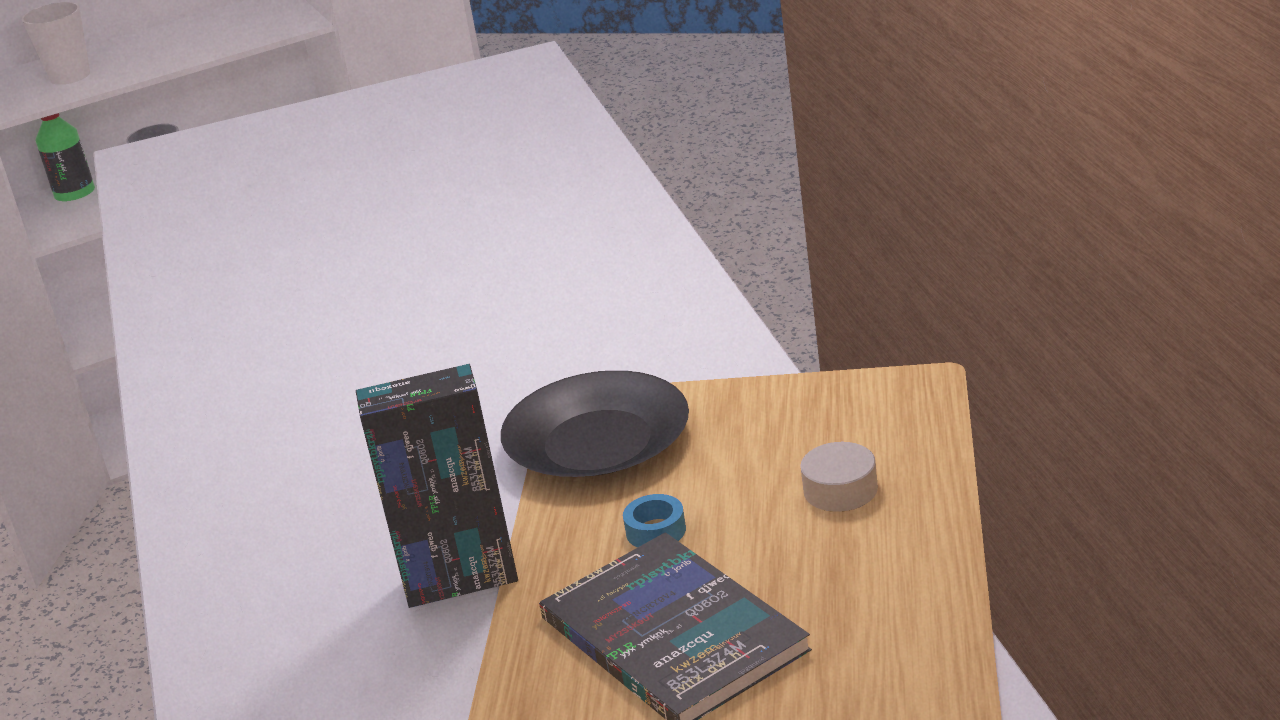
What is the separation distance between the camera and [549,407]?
1690 mm

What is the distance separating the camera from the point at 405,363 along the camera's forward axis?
182.1 centimetres

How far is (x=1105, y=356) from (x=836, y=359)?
92.0 cm

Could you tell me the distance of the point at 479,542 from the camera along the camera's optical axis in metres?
1.477

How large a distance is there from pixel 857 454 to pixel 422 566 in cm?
35.4

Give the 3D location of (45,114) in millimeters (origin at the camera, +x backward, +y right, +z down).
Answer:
(-2968, -911, -376)

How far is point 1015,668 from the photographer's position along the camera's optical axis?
134.4 centimetres

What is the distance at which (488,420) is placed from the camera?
171.5cm

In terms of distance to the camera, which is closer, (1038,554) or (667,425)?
(667,425)

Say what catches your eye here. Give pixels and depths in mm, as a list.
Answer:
- book [674, 629]: 1404 mm
- box [437, 484]: 1444 mm

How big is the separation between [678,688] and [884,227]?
1.129 meters

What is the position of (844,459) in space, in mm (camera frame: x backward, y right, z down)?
(-1535, 162, 79)

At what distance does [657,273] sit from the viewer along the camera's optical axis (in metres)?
1.903

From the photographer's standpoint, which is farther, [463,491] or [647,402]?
[647,402]

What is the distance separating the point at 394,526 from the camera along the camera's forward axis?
57.24 inches

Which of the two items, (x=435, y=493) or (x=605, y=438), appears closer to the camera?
(x=435, y=493)

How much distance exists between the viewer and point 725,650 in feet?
4.514

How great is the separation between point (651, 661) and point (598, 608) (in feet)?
0.254
